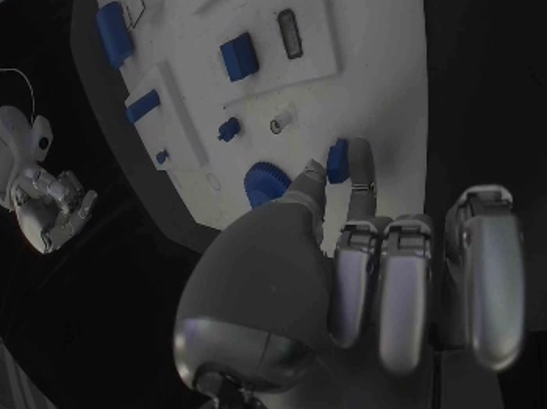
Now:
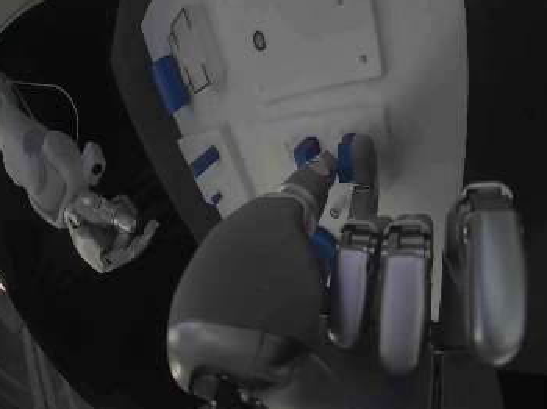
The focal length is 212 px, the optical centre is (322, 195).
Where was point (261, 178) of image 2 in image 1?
[201, 116]
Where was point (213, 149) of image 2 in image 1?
[153, 93]
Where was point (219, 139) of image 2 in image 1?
[158, 79]
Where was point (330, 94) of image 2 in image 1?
out of view
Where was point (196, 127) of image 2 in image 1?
[138, 75]
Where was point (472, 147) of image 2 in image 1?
[432, 1]
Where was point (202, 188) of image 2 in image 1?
[150, 150]
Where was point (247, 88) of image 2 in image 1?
[182, 6]
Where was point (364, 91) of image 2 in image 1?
out of view
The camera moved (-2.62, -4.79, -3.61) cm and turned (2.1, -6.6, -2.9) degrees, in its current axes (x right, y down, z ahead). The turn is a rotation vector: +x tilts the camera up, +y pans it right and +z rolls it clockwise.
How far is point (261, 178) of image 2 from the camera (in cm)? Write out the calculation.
In image 1: (201, 116)
Lens distortion: too large to triangulate
Depth ≈ 24.3 cm
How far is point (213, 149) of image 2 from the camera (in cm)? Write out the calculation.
In image 1: (153, 93)
Lens distortion: too large to triangulate
Depth ≈ 23.6 cm
